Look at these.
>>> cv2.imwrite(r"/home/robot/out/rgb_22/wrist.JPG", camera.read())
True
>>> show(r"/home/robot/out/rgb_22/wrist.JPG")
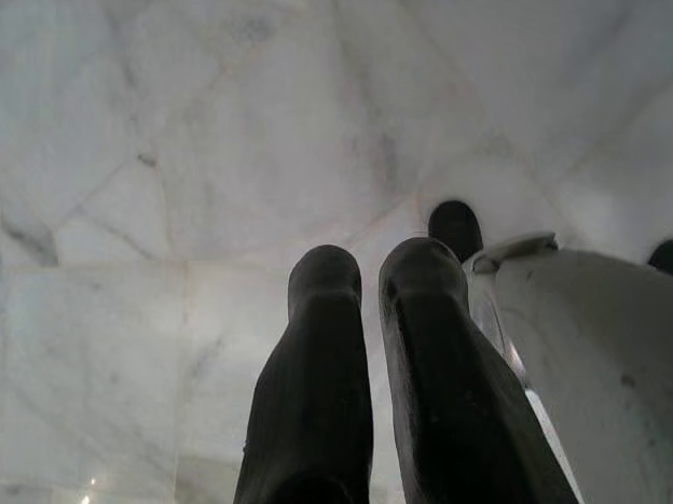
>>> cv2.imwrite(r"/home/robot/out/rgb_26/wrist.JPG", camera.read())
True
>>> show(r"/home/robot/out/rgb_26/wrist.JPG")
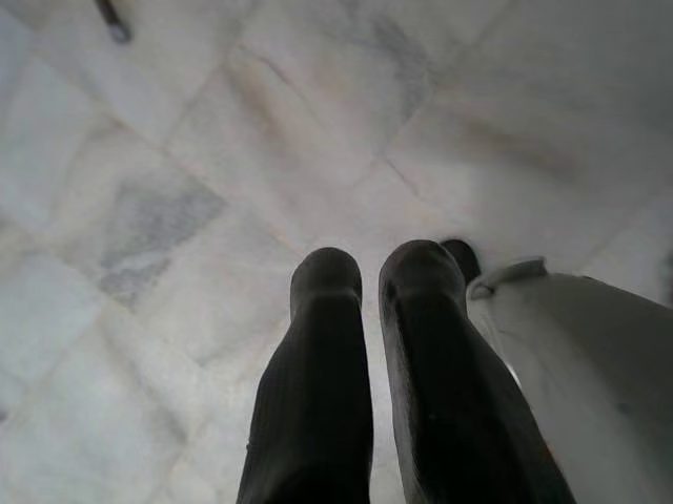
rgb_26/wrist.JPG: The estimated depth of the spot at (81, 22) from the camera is 26 inches.
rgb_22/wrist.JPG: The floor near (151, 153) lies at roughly 26 inches from the camera.
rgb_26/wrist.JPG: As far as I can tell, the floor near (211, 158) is 25 inches from the camera.
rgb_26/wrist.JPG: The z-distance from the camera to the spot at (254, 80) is 25 inches.
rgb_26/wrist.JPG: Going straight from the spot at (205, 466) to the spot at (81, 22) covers 28 inches.
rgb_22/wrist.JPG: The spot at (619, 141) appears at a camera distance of 23 inches.
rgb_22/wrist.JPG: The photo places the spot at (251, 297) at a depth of 26 inches.
